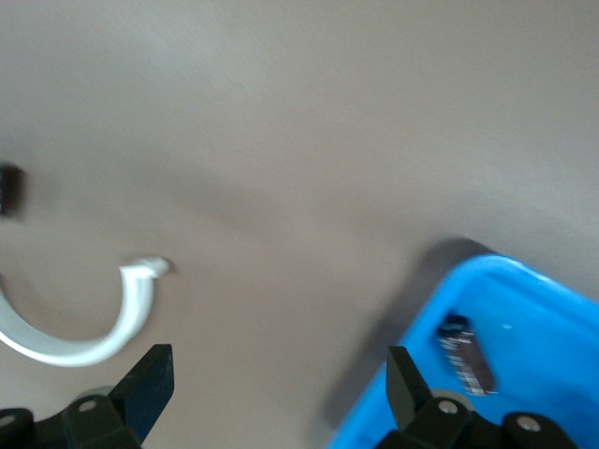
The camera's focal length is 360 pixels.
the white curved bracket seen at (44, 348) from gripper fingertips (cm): 29.4
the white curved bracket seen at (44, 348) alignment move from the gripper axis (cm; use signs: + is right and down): -23.2, 6.5
